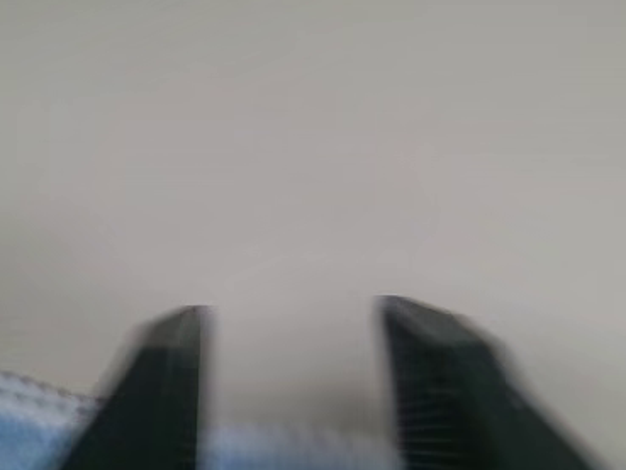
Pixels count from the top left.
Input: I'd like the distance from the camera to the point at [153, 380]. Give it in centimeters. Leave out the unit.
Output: 7.3
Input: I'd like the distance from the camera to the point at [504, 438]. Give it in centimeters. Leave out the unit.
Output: 6.8
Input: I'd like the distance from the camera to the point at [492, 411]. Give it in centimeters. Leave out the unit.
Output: 7.1
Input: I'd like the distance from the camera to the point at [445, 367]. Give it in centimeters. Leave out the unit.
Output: 7.8
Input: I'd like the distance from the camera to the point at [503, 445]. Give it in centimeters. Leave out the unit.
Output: 6.7
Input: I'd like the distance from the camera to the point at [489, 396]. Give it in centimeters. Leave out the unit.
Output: 7.3
